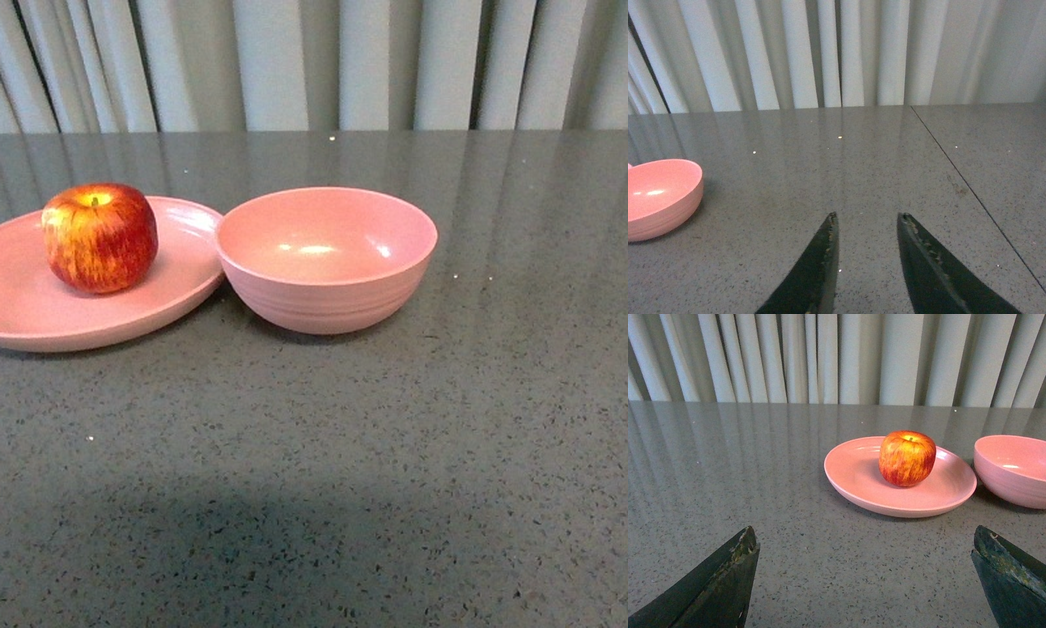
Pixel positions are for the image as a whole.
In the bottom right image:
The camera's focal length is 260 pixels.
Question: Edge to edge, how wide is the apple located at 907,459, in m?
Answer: Around 0.065 m

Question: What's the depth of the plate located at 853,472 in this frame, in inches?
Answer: Around 14.5 in

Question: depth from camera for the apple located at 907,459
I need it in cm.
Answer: Around 30.0 cm

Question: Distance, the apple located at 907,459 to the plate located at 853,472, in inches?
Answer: Around 3.6 in

